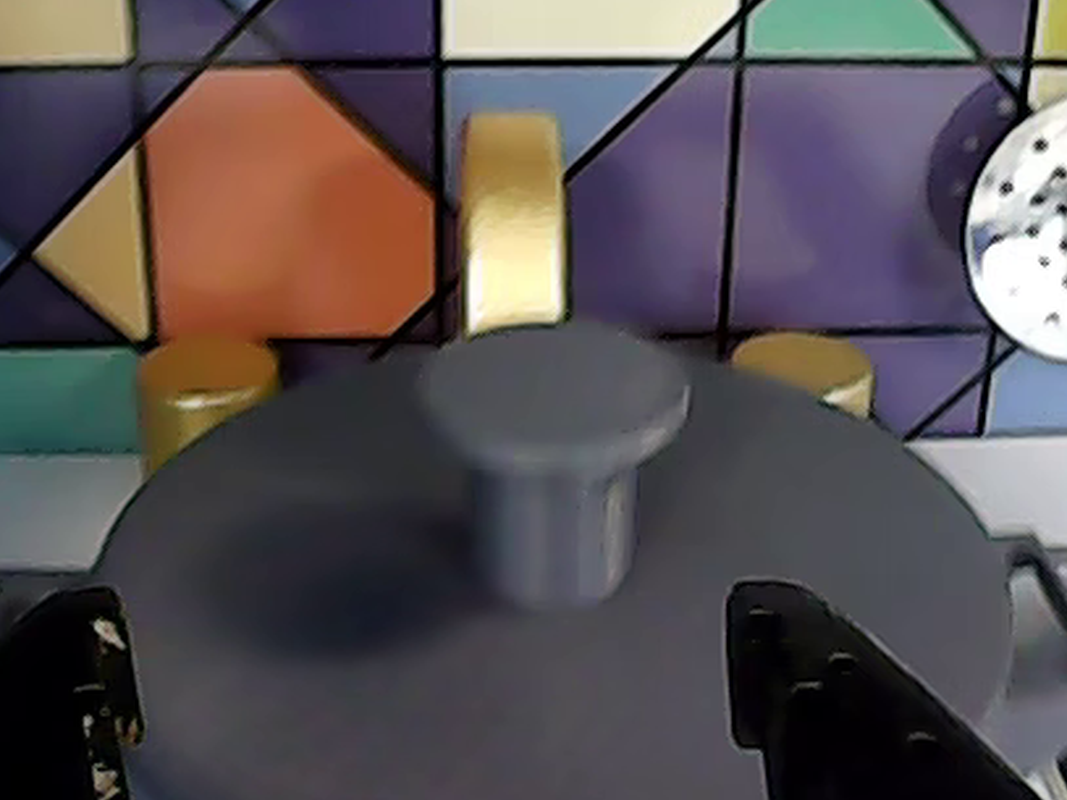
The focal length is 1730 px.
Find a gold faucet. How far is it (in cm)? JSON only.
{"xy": [515, 224], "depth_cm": 26.6}
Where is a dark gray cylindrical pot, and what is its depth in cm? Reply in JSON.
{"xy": [1039, 628], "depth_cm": 20.6}
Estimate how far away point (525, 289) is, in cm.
26.7
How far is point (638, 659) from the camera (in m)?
0.176
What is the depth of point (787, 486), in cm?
20.8
